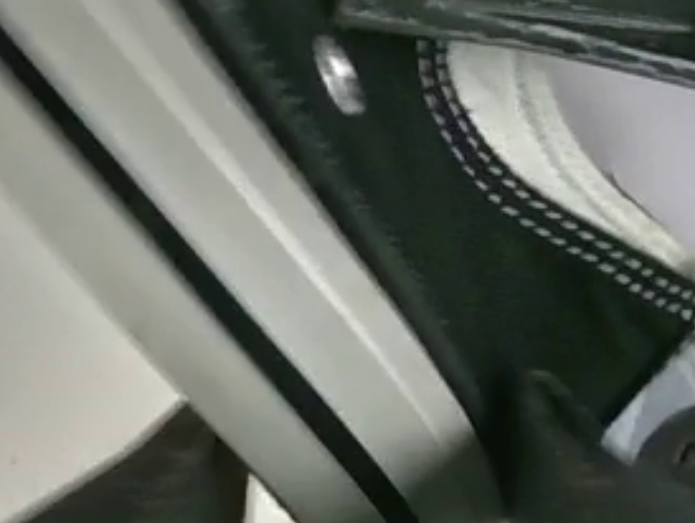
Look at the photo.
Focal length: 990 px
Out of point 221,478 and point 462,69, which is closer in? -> point 221,478
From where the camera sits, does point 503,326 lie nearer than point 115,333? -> yes
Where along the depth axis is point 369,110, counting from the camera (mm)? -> around 115 mm
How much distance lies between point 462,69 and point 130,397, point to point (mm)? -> around 209 mm
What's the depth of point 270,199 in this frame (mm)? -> around 102 mm
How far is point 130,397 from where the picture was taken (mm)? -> around 308 mm
